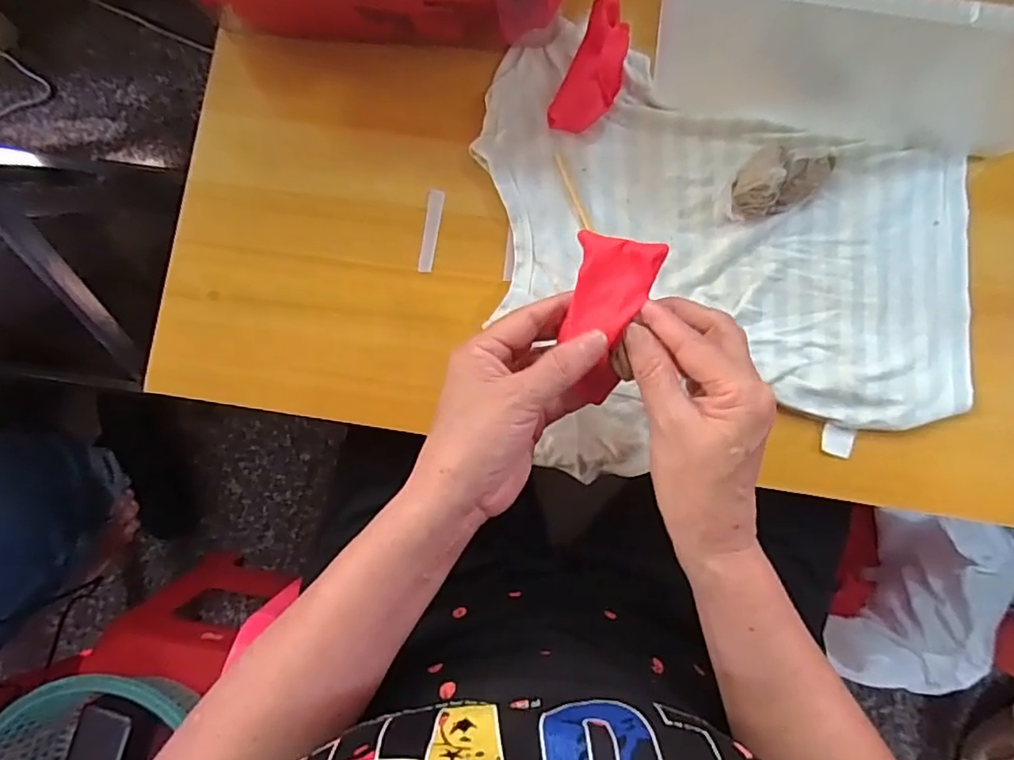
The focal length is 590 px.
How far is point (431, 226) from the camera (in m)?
0.413
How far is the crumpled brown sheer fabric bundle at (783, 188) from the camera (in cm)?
38.6
